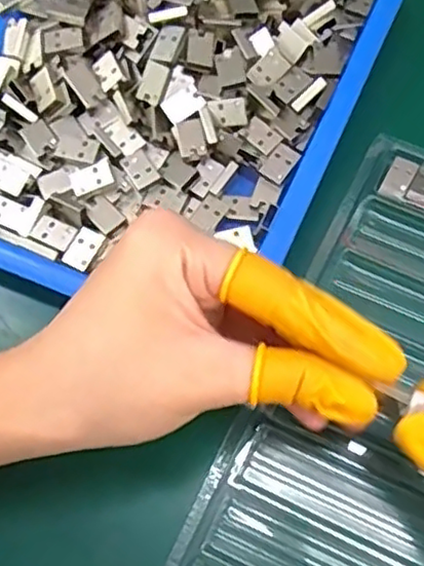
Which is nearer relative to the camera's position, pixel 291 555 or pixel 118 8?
pixel 291 555

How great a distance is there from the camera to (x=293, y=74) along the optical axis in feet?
1.003

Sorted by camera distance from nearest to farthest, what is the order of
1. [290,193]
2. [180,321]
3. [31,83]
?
[180,321], [290,193], [31,83]

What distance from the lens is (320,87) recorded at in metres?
0.296

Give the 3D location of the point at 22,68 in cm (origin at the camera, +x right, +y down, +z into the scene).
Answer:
(-8.6, -9.8, 32.0)

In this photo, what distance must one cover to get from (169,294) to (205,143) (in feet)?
0.396

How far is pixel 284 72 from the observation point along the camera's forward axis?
0.306m

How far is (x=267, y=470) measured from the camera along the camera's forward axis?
265mm

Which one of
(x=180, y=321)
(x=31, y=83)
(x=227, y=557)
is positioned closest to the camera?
(x=180, y=321)

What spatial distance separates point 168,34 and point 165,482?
195mm

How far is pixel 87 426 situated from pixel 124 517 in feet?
0.234

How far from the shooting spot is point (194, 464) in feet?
0.874

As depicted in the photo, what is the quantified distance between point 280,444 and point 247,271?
0.098m

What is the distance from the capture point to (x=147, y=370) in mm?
203

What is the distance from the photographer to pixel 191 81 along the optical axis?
31.2cm

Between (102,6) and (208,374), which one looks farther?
(102,6)

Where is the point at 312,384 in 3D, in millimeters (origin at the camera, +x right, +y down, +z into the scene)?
(32, 32, 205)

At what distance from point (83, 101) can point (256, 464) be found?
178mm

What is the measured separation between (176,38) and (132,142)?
5.0cm

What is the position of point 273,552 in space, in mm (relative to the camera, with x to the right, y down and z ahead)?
(25, 107, 259)

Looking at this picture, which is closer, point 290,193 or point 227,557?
point 227,557

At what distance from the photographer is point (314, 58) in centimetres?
30.6

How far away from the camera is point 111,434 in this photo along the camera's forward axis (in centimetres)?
21.4
